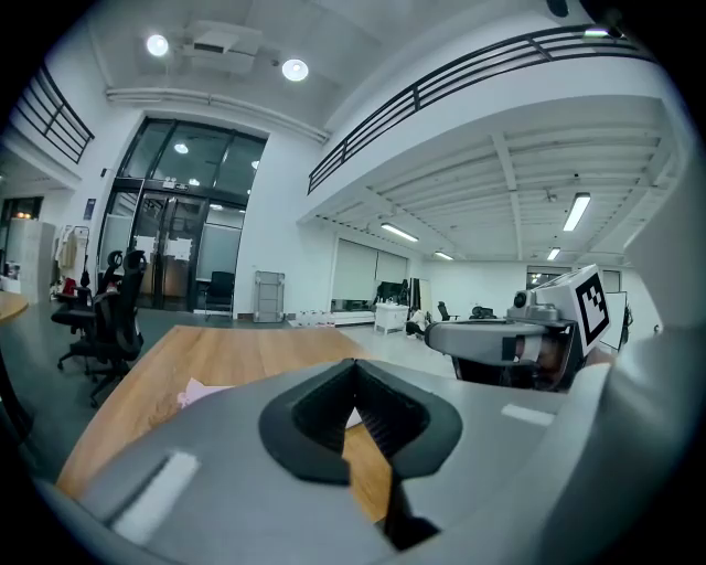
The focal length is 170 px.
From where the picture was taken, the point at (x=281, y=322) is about 356 centimetres away.
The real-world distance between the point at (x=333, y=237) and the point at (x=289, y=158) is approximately 237 centimetres.
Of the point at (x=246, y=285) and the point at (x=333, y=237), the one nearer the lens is the point at (x=246, y=285).
